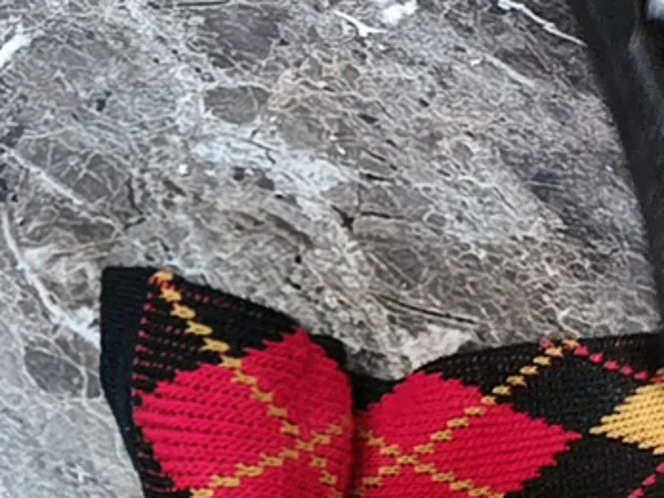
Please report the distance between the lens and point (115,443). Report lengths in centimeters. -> 12
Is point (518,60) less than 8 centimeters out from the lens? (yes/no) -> No.
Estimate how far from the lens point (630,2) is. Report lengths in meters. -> 0.09
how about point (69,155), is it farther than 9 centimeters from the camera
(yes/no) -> Yes.
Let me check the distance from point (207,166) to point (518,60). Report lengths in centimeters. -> 10
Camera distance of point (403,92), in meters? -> 0.18
